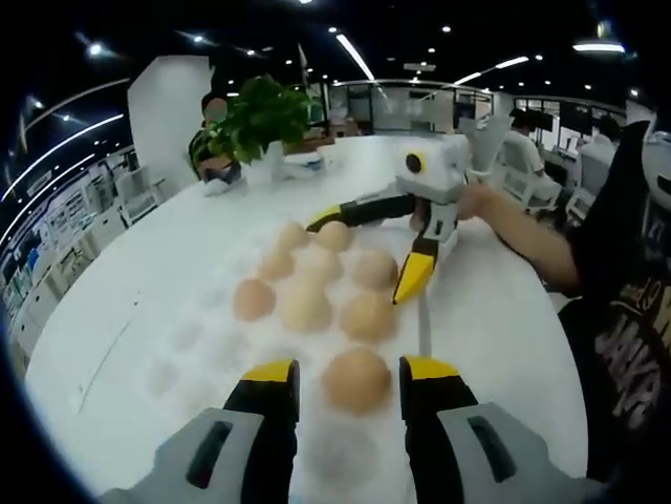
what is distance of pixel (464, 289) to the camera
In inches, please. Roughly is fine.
approx. 9 inches
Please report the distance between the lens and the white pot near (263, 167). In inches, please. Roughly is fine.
approx. 24 inches
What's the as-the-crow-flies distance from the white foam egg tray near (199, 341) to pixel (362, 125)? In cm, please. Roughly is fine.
approx. 585 centimetres
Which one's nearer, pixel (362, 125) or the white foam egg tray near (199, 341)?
the white foam egg tray near (199, 341)
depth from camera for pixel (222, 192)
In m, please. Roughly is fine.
approx. 0.65 metres
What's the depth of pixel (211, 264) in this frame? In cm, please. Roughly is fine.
approx. 31 centimetres
